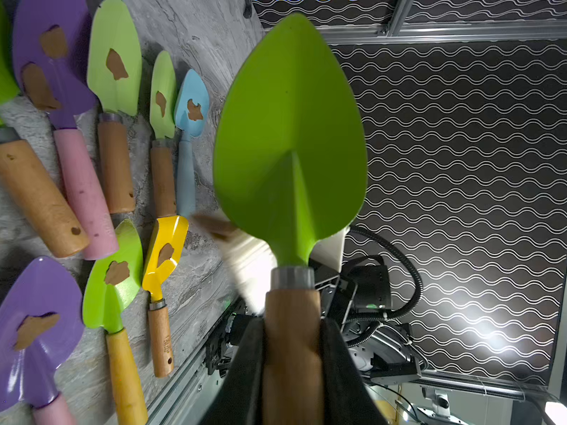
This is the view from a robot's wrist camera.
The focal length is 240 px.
| range to pixel (205, 16) (centimetres) | 39.1 |
| closest to lens, pixel (129, 358) or pixel (167, 242) | pixel (129, 358) |
| far object pixel (471, 79) vs pixel (108, 39) | pixel (471, 79) |
| depth reading for pixel (556, 327) (centimetres) | 70.3 |
| est. distance pixel (205, 16) to pixel (167, 242) (centimetres) | 34.9 |
